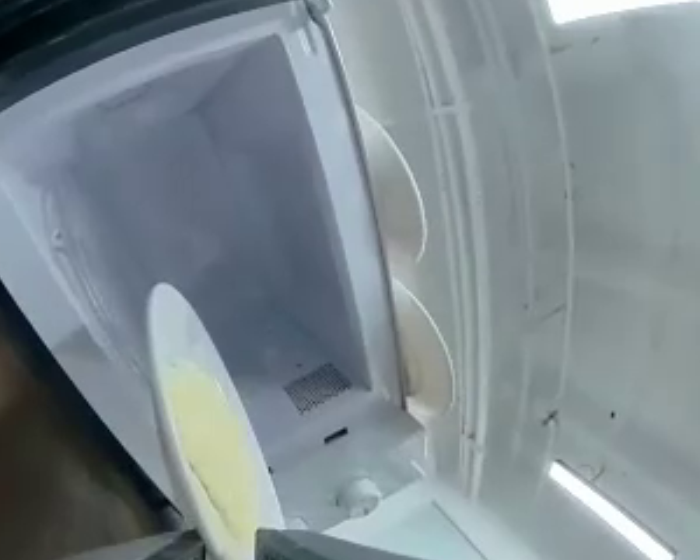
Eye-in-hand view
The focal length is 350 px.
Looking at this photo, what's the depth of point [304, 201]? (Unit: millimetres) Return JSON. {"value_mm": 271}
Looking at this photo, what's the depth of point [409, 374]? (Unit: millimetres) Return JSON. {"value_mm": 307}
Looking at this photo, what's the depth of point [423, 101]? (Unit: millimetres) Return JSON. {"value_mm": 2613}
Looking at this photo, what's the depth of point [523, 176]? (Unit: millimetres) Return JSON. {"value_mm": 2665}
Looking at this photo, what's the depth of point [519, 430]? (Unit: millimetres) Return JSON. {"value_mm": 3415}
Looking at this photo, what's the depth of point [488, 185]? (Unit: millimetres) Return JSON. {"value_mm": 2732}
